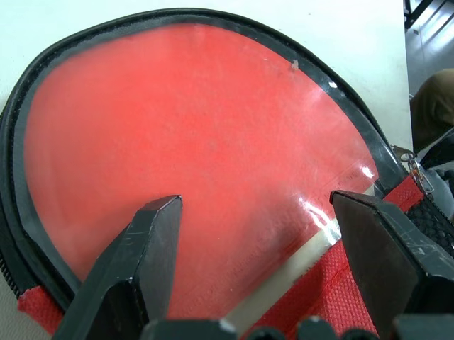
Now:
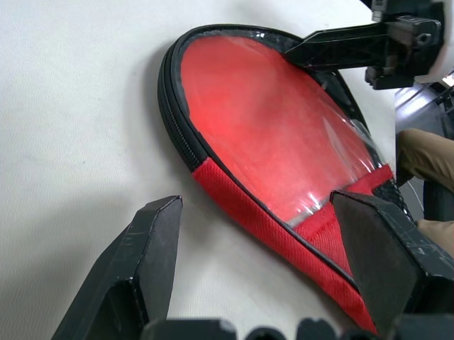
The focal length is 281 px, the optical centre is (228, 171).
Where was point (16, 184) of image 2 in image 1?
out of view
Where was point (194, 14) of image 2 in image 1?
[93, 13]
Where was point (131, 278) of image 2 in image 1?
on the gripper
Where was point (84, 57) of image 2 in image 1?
out of view
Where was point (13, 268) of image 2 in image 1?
out of view
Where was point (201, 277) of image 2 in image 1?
out of view
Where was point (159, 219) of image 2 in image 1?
on the gripper
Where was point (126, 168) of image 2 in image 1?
out of view
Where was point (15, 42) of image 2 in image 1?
out of view
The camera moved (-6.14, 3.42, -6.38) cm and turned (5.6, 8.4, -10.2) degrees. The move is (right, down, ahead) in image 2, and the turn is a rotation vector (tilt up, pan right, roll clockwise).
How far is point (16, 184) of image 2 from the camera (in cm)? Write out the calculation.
Match in image 1: out of view, so can't triangulate
Estimated depth ≈ 11.4 cm
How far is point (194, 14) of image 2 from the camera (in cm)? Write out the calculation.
Match in image 1: (93, 13)
Lens distortion: small
Corrected for the turn = (93, 13) rotated by (-5.6, -8.4, 10.2) degrees = (77, 12)
Shift in x = 77 - 194 = -117 px
Pixels from centre = 77 - 228 = -151 px
Depth = (focal length × move right - pixels from centre × move ahead) / shift = (281 × (-6.14) - (-151) × (-6.38)) / (-117) = (-1725.34 - 963.38) / (-117) = -2688.72 / (-117) = 23.0 cm
